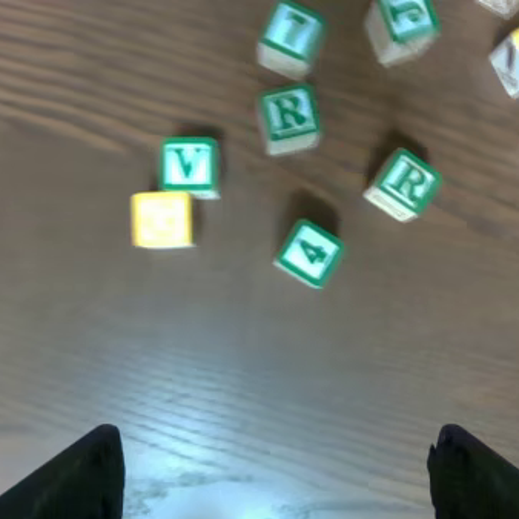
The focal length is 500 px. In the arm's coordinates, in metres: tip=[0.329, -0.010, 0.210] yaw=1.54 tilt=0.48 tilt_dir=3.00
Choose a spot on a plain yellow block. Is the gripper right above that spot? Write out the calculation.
Plain yellow block: pixel (163, 208)
Spot straight below the gripper: (251, 339)
Gap right in the image ~ -0.051 m
Gap up in the image ~ 0.076 m
Image right, in the arm's axes = (cos(yaw), sin(yaw)) = (cos(1.54), sin(1.54)) = (0.031, 1.000)
Image up, in the arm's axes = (-sin(yaw), cos(yaw)) = (-1.000, 0.031)
Move = gap right * image right + gap up * image up = -0.051 * (0.031, 1.000) + 0.076 * (-1.000, 0.031) = (-0.078, -0.049) m
New position = tip + move = (0.329, -0.010) + (-0.078, -0.049) = (0.251, -0.059) m
Length of the move = sqrt((-0.078)**2 + (-0.049)**2) = 0.092 m
Lined up (within 0.02 m)? 0.092 >= 0.02, so no
